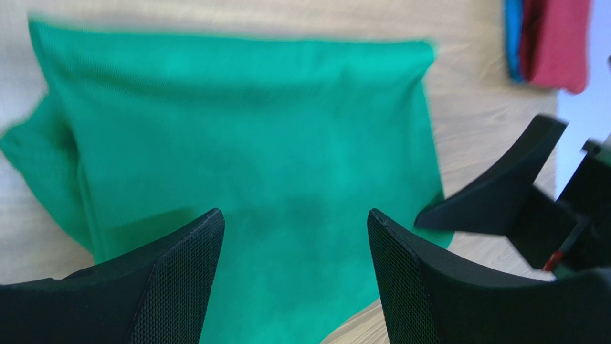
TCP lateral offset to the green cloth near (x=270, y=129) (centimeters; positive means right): -1.7
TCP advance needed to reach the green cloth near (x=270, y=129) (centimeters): 6.6
